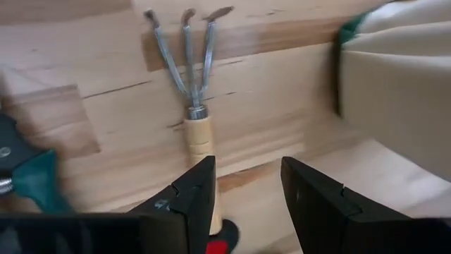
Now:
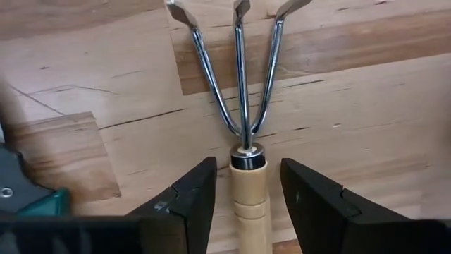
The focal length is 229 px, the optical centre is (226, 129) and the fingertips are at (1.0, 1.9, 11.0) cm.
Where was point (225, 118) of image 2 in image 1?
[180, 86]
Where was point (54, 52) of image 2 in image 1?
[43, 38]
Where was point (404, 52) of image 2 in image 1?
[286, 44]
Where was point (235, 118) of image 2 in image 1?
[186, 87]
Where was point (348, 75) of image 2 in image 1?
[255, 58]
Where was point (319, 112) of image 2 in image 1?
[239, 82]
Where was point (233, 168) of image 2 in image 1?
[186, 120]
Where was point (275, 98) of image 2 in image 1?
[212, 73]
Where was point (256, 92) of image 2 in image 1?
[198, 69]
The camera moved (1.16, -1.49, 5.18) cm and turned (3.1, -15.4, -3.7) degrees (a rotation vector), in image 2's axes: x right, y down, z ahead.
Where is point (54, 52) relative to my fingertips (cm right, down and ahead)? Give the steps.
In image 1: (43, 38)
Lens distortion: small
Without the rotation = (43, 38) rotated by (-3.1, 15.4, 3.7) degrees = (134, 56)
Disparity in x = 134 - 54 = 80 px
Pixels from centre = 134 - 226 = -92 px
Depth = (focal length * move right - pixels from centre * move ahead) / disparity = (229 * 1.16 - (-92) * 5.18) / 80 = (265.64 - (-476.56)) / 80 = 742.2 / 80 = 9.3 cm
Right of the camera = (x - centre x) * depth / focal length = (54 - 226) * 9.3 / 229 = -7.0 cm
Down from the camera = (y - centre y) * depth / focal length = (52 - 129) * 9.3 / 229 = -3.1 cm
Offset = (right, down, depth) - fingertips = (-7.0, -3.1, 9.3) - (1.0, 1.9, 11.0) = (-8.0, -5.0, -1.7) cm
Would closing now pinch that exact spot? no
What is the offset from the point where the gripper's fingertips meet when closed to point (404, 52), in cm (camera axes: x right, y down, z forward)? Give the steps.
In image 1: (286, 44)
Lens distortion: small
Without the rotation = (286, 44) rotated by (-3.1, 15.4, 3.7) degrees = (362, 55)
Disparity in x = 362 - 404 = -42 px
Pixels from centre = 362 - 226 = 136 px
Depth = (focal length * move right - pixels from centre * move ahead) / disparity = (229 * 1.16 - 136 * 5.18) / (-42) = (265.64 - 704.48) / (-42) = -438.84 / (-42) = 10.4 cm
Right of the camera = (x - centre x) * depth / focal length = (404 - 226) * 10.4 / 229 = 8.1 cm
Down from the camera = (y - centre y) * depth / focal length = (52 - 129) * 10.4 / 229 = -3.5 cm
Offset = (right, down, depth) - fingertips = (8.1, -3.5, 10.4) - (1.0, 1.9, 11.0) = (7.1, -5.4, -0.6) cm
Would closing now pinch that exact spot? no
